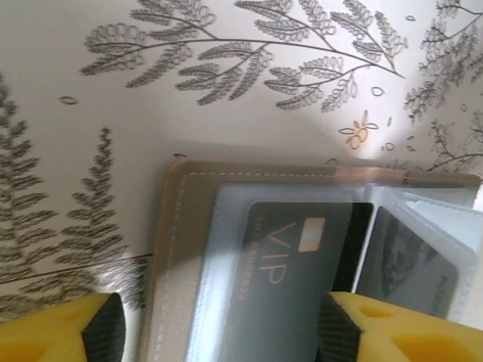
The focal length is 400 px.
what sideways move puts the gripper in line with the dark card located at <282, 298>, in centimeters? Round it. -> Roughly 2 centimeters to the right for the dark card located at <282, 298>.
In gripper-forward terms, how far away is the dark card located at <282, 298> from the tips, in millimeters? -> 24 millimeters in the pointing direction.
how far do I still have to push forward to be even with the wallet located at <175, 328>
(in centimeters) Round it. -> I'd say 1 centimeter.
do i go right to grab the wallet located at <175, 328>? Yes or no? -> no
